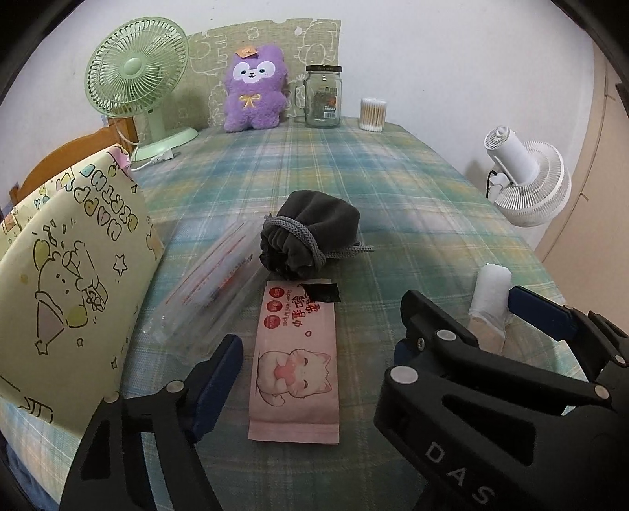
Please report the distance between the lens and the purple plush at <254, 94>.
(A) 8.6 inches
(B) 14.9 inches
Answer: B
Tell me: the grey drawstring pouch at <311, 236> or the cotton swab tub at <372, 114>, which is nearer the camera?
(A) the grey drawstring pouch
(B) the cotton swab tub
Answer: A
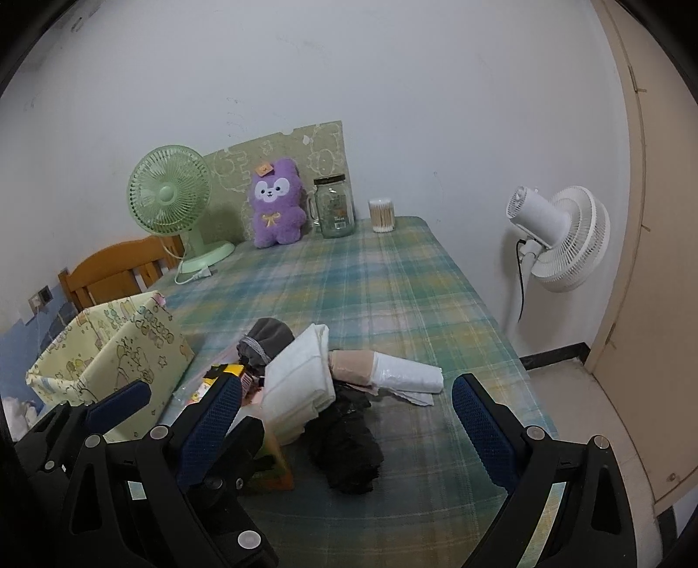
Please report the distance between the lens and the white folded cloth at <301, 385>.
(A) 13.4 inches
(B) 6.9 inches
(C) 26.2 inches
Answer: B
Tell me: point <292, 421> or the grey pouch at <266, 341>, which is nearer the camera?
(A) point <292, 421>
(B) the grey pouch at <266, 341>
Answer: A
